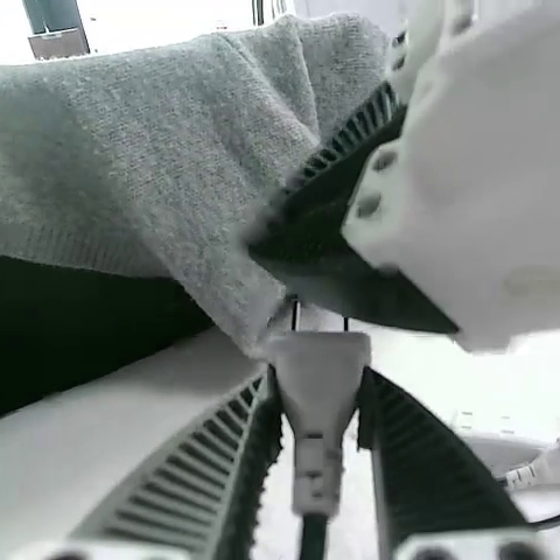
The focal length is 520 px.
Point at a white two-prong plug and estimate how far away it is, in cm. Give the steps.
Position in the image: (319, 356)
Edges: (320, 333), (320, 515)
Size in pixels = 515 - 333 = 182 px
Actual size ≈ 4.3 cm
Depth = focal length × actual size / size in pixels = 520 × 4.3 / 182 = 12.3 cm
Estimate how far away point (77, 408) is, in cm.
41.6
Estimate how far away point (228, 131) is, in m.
0.35
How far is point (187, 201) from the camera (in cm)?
35.4
